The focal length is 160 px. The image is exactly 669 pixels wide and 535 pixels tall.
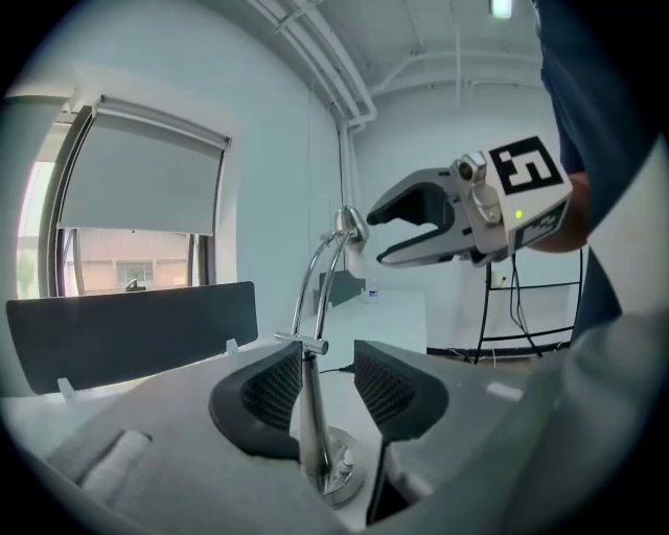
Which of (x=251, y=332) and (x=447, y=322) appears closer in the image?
(x=251, y=332)

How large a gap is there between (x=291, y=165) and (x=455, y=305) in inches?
71.02

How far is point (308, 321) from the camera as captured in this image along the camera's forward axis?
86.7cm

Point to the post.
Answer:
[310, 419]

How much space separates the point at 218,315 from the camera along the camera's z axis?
1.441ft

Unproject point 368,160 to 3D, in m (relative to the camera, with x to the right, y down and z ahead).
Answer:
(0.398, -1.225, 1.603)

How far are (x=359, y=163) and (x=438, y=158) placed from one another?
886 mm

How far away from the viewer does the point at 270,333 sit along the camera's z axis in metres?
0.698

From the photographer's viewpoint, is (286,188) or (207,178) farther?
(286,188)

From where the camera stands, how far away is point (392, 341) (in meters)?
0.565

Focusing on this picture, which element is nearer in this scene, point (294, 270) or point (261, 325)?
point (261, 325)

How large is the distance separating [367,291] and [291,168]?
1264 millimetres

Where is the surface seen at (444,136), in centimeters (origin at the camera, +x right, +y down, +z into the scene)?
(122.3, -143.8, 122.9)

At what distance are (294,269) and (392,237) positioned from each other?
108.3 cm

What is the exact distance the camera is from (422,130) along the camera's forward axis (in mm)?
1322

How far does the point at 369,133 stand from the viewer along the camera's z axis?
158.1 cm

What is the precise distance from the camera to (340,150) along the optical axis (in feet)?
4.926

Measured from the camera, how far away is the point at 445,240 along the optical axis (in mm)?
132
